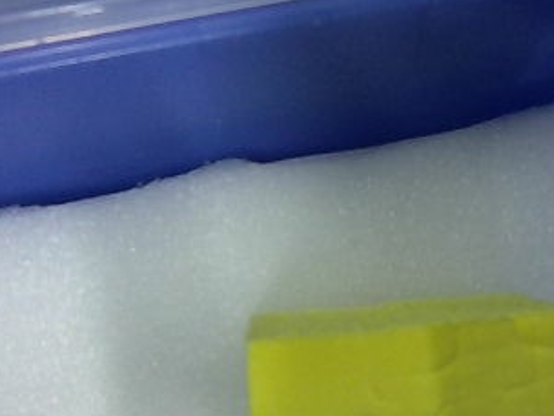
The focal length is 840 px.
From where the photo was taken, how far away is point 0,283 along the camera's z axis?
19.6 centimetres

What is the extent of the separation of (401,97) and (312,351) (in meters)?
0.075

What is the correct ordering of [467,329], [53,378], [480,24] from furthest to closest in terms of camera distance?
[53,378]
[480,24]
[467,329]

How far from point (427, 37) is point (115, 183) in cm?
8.1

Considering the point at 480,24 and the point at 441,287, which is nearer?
the point at 480,24

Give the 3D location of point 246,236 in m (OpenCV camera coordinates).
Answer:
(-0.007, 0.007, 0.196)

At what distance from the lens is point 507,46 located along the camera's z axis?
17.8 centimetres

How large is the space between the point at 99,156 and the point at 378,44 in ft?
0.218

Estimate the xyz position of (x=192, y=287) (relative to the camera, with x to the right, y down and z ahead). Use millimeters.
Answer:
(-19, 18, 195)

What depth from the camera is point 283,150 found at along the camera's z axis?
201 mm

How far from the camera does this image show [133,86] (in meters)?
0.170

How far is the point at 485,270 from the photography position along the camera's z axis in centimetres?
19.5

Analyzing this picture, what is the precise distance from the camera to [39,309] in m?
0.195

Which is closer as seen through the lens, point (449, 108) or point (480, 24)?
point (480, 24)

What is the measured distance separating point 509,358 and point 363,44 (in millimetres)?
70

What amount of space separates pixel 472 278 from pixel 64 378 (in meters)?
0.096

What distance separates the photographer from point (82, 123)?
17.8 cm

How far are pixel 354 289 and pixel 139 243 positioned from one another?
5.1cm

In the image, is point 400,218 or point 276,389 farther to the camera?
point 400,218

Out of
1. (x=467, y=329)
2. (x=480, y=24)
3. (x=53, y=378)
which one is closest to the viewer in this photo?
(x=467, y=329)

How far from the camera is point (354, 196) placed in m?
0.197

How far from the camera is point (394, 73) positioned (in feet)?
0.589

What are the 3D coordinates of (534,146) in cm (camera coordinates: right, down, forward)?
(6.1, -1.5, 19.7)
